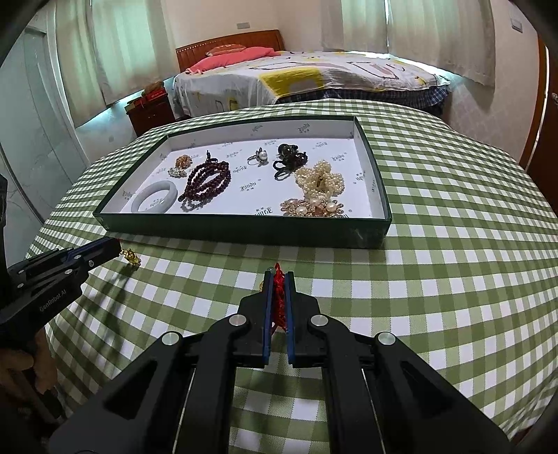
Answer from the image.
Are the camera and the spot at pixel [293, 62] separated by more than 40 cm? (yes/no)
=> yes
Which is the more faraway one, the spot at pixel [363, 270] or the spot at pixel [215, 117]?
=> the spot at pixel [215, 117]
Tell me the distance from the viewpoint to the spot at pixel [290, 292].
=> roughly 9.9 cm
Which is farther out, the spot at pixel [140, 310] or the spot at pixel [319, 44]?
=> the spot at pixel [319, 44]
Please report the distance between the lens and the spot at pixel [159, 217].
=> roughly 17.6 cm
